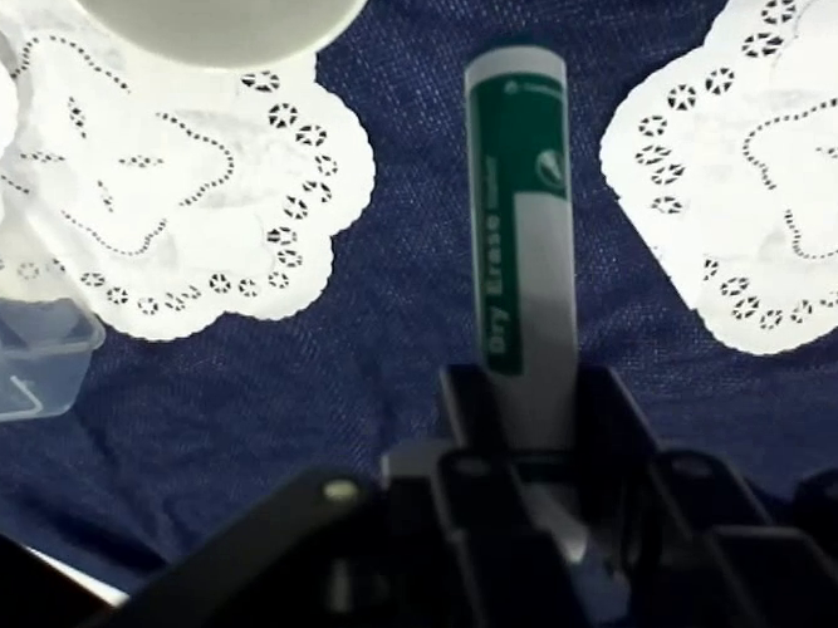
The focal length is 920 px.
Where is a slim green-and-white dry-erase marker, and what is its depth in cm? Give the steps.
Position in the image: (515, 77)
Endpoints: (514, 45), (531, 448)
Size in pixels = sqrt((531 - 514)^2 + (448 - 45)^2) = 403 px
True size ≈ 7.5 cm
Depth = focal length * true size / size in pixels = 920 * 7.5 / 403 = 17.1 cm
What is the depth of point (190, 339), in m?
0.530
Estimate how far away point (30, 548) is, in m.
0.758
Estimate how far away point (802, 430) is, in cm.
58.6
